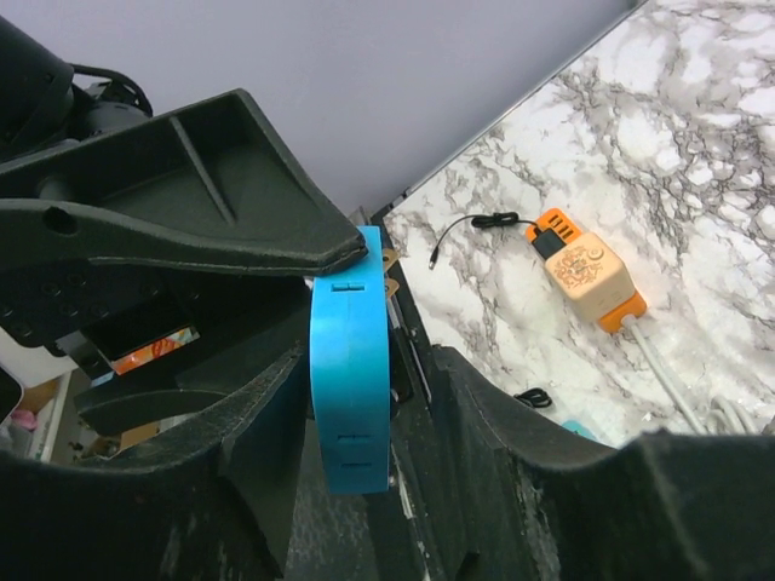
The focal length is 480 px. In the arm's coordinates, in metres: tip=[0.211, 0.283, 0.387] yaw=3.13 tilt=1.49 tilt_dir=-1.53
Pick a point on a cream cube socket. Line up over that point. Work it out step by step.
Cream cube socket: pixel (587, 271)
Where the gripper would land: (372, 356)
Gap right in the picture ≈ 0.028 m
Gap up in the picture ≈ 0.191 m
Picture right, in the arm's axes = (cos(yaw), sin(yaw)) = (cos(3.13), sin(3.13)) = (-1.000, 0.012)
Picture up, in the arm's axes = (-sin(yaw), cos(yaw)) = (-0.012, -1.000)
Move = gap right * picture right + gap up * picture up = 0.028 * (-1.000, 0.012) + 0.191 * (-0.012, -1.000) = (-0.030, -0.191) m
Goal = tip + move = (0.211, 0.283) + (-0.030, -0.191) = (0.181, 0.092) m
Distance to move = sqrt((-0.030)^2 + (-0.191)^2) = 0.193 m
Lined up to begin with (within 0.02 m)? 0.193 >= 0.02, so no
